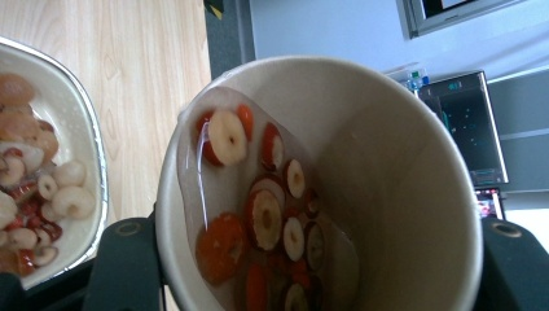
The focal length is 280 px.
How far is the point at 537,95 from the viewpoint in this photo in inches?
61.72

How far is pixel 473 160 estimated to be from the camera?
1.523 m

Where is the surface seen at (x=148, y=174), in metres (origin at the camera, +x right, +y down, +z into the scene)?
(-0.163, 0.025, 0.365)

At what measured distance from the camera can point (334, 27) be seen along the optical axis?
1.450 meters

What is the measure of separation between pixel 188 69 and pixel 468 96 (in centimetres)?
162.3

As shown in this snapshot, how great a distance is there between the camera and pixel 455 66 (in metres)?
1.408

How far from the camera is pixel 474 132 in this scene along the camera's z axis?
1.522 m

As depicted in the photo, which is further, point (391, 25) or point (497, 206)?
point (497, 206)

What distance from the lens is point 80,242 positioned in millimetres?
176

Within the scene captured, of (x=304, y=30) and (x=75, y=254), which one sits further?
(x=304, y=30)

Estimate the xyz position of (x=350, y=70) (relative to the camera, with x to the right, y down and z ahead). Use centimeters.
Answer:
(2.4, -2.7, 8.8)

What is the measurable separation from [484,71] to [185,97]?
1730mm

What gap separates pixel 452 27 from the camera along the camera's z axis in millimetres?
1198

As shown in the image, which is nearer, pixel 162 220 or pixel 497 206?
pixel 162 220

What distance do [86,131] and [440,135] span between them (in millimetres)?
208

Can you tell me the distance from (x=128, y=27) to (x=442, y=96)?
168.2 cm

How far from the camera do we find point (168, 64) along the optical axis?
0.426 metres
